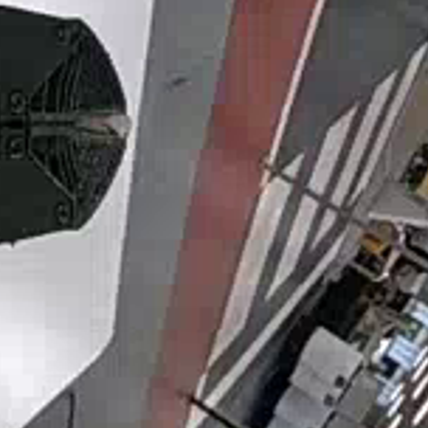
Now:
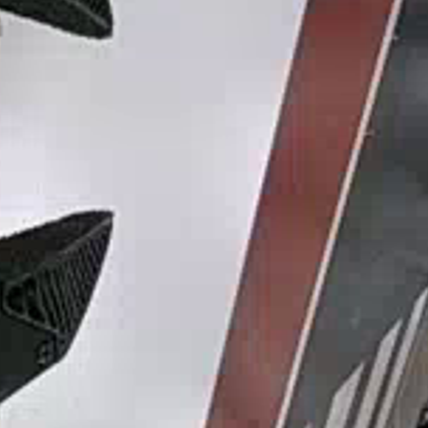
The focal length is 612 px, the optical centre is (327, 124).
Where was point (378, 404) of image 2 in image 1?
[370, 144]
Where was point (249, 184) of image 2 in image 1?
out of view
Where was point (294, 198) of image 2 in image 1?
out of view
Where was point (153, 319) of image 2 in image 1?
out of view
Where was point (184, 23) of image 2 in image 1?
out of view
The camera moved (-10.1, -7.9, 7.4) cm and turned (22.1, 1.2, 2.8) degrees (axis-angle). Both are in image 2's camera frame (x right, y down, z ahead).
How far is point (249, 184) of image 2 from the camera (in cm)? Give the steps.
Same point in image 1: out of view, so can't triangulate
Estimated depth ≈ 52.0 cm
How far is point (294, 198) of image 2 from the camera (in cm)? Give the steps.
Same point in image 1: out of view, so can't triangulate
Estimated depth ≈ 275.7 cm
